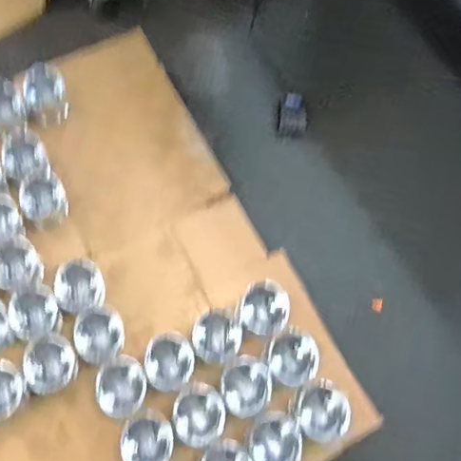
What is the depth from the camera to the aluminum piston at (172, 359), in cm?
105.1
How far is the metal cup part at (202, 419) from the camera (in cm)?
101.1
